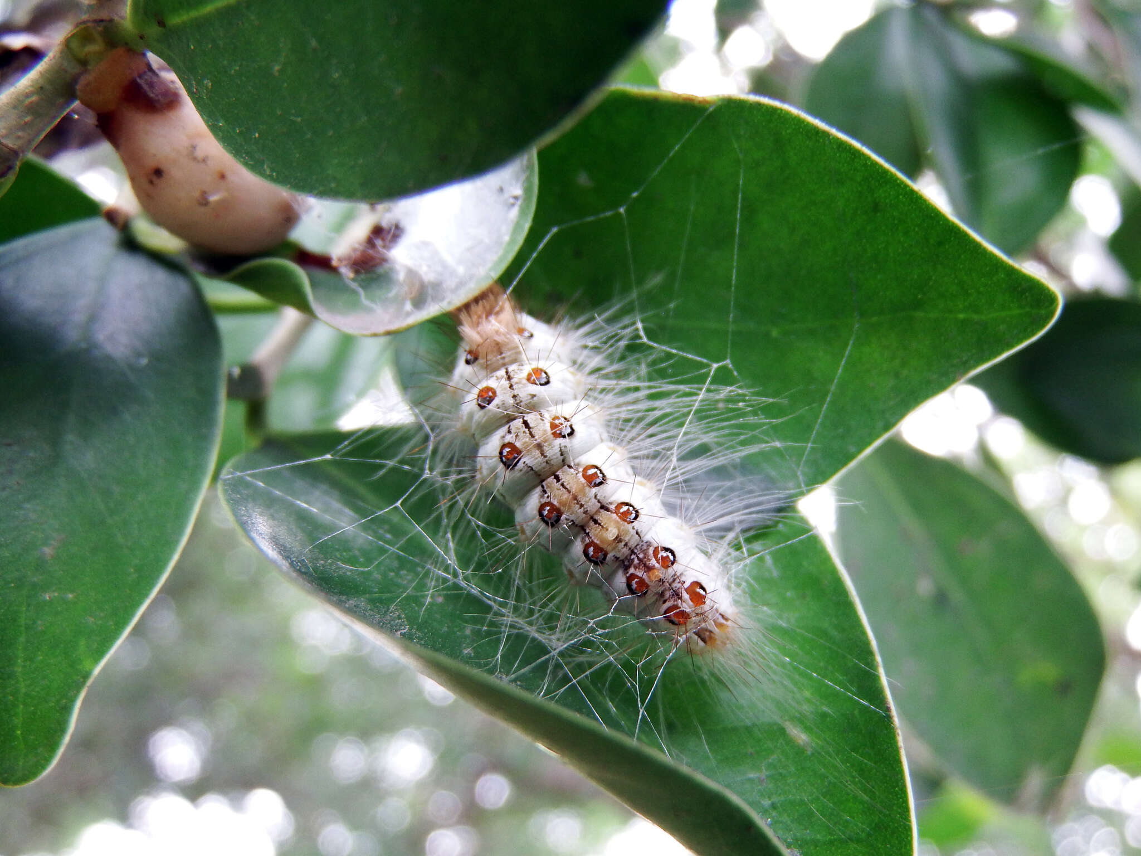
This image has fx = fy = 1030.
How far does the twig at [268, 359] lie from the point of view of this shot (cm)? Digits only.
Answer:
8.2
